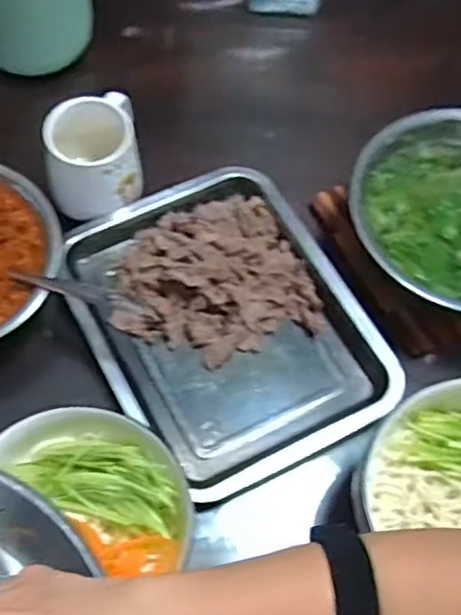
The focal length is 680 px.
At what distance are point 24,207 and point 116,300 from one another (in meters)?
0.125

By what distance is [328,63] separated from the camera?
1303mm

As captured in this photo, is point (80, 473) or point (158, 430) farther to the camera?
point (158, 430)

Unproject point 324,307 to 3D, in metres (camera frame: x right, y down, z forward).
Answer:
(0.090, 0.003, 0.674)

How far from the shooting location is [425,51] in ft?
4.183

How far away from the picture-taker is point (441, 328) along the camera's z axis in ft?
2.238

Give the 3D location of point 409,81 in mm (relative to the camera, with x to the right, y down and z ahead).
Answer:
(315, -394, 1309)

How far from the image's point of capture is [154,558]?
1.641 feet

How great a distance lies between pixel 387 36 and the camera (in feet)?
4.150

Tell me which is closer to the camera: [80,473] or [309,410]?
[80,473]

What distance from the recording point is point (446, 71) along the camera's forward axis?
1.282 metres

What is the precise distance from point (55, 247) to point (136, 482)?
239mm

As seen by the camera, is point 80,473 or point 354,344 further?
point 354,344

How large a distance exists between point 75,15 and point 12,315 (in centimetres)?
37.4

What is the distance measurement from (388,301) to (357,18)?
2.451ft

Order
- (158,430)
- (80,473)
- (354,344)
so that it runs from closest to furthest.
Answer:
(80,473) → (158,430) → (354,344)

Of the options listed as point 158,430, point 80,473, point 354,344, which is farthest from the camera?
point 354,344

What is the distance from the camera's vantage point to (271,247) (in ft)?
2.286

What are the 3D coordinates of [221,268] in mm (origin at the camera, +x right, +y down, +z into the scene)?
(-9, -34, 647)

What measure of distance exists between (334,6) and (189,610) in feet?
3.795

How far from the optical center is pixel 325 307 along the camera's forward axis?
2.213 feet

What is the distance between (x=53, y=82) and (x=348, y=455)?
0.557 metres

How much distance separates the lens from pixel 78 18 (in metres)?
0.785
